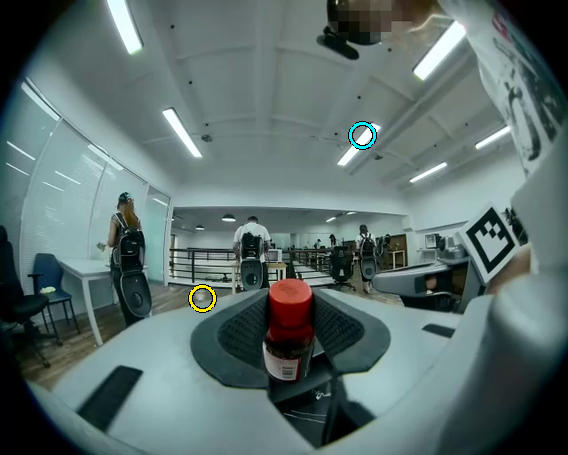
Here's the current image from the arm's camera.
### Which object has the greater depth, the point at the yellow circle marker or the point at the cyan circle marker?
point at the yellow circle marker

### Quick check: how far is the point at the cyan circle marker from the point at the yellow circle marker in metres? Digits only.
4.27

